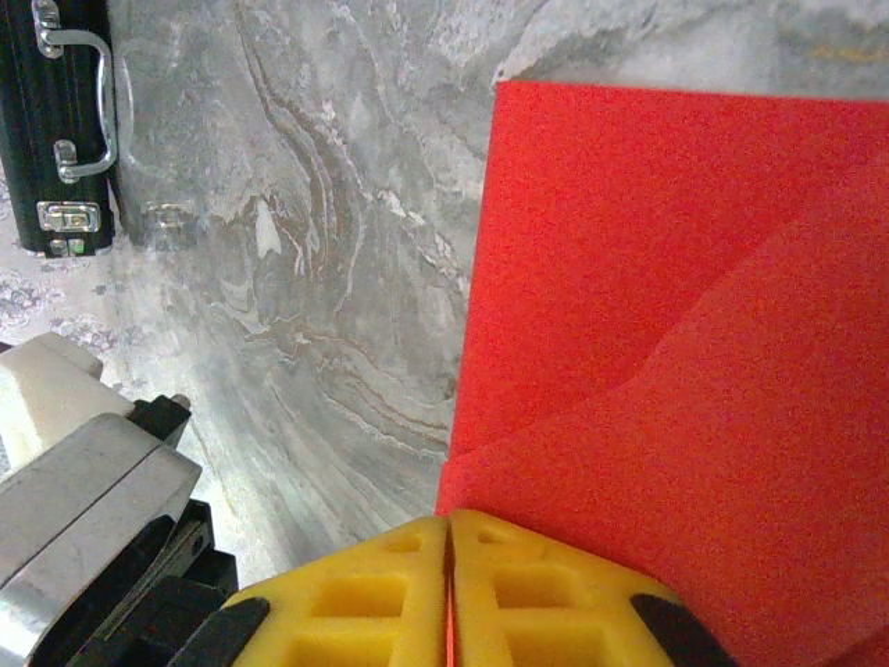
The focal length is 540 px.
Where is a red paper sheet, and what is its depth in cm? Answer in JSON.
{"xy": [674, 389], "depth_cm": 6.1}
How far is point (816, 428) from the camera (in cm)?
5.0
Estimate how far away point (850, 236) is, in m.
0.046
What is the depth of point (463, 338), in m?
0.095
